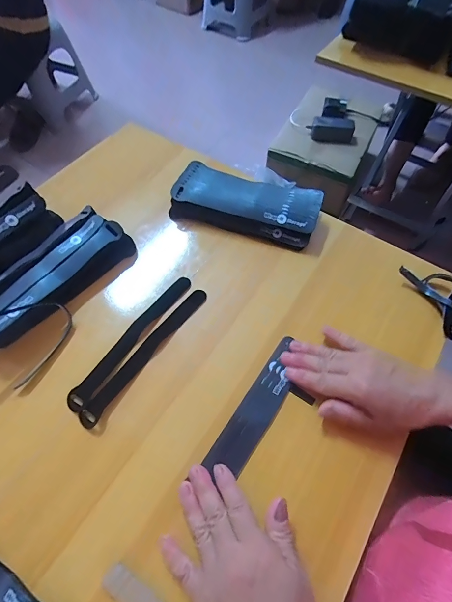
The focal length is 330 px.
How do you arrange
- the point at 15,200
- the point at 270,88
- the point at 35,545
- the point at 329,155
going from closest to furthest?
the point at 35,545, the point at 15,200, the point at 329,155, the point at 270,88

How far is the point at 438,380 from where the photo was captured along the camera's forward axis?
0.310 m

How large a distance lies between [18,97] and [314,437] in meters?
1.626

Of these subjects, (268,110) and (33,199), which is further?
(268,110)

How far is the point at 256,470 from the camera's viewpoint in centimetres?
34.3

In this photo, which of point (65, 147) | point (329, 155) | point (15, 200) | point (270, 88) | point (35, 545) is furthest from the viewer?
point (270, 88)

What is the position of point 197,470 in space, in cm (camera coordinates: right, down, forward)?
(-2.7, 15.9, 30.6)

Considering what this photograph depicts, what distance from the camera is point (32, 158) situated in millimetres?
1350

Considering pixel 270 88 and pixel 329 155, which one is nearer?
pixel 329 155

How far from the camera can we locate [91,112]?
147.9 cm

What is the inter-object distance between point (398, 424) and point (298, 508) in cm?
12.9

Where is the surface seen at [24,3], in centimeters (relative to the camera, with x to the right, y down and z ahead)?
(-67.4, -99.7, 109.7)

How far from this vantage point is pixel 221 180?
47.3 cm

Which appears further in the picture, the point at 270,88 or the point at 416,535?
the point at 270,88

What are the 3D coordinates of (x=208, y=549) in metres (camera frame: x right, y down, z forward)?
(-0.015, 0.204, 0.269)

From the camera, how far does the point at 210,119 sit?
1733 mm

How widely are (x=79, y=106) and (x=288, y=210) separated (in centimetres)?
144.5

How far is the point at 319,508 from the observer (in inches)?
12.67

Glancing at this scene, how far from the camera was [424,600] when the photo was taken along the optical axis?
0.656ft

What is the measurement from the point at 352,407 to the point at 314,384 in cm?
4.1

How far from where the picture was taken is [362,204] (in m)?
1.050

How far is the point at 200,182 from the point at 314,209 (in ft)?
0.532

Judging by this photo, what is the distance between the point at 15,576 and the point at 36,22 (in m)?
1.532
